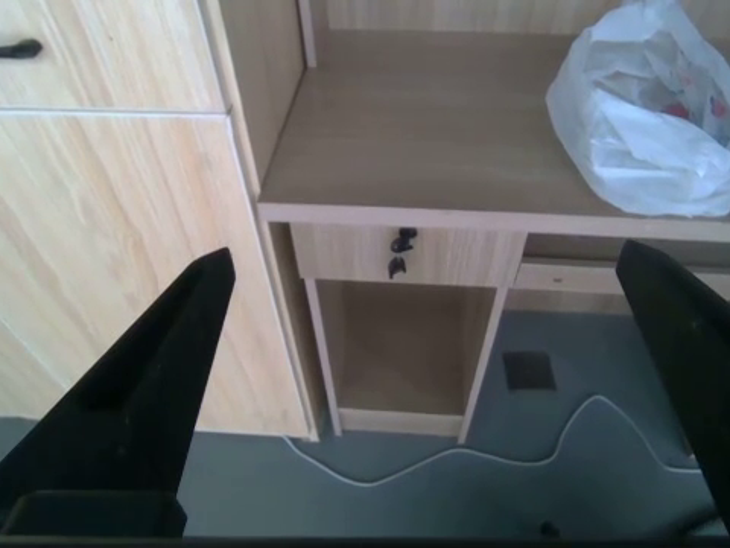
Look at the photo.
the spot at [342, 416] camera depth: 1.036 m
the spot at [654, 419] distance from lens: 1.099 m
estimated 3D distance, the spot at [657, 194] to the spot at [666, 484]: 0.787 m
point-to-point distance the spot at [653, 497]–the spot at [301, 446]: 0.737 m
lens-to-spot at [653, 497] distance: 0.999 m
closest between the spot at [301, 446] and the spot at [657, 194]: the spot at [657, 194]
